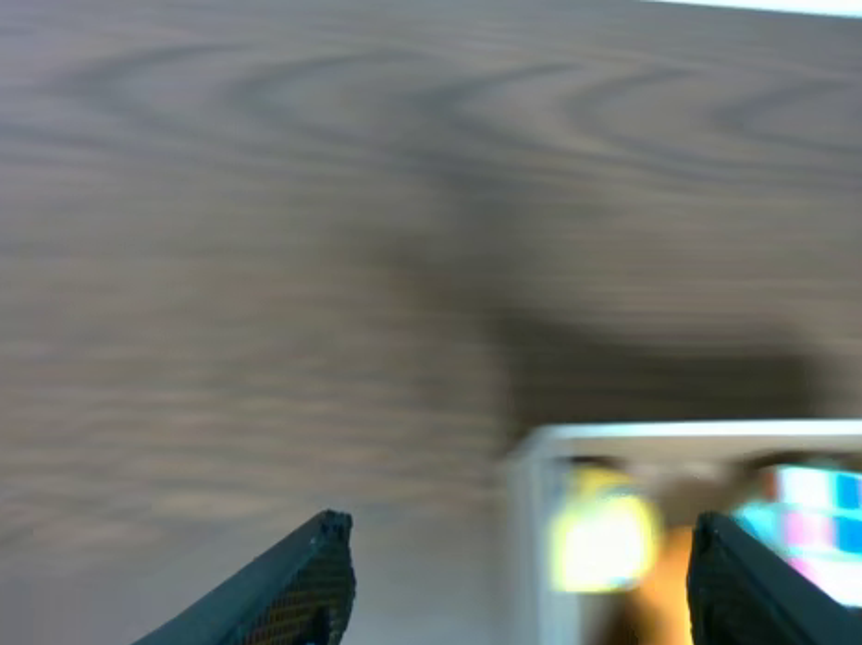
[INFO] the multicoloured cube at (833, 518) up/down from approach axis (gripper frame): 11.5 cm down
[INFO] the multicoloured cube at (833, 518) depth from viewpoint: 26.1 cm
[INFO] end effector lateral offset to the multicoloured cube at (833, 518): 14.1 cm right
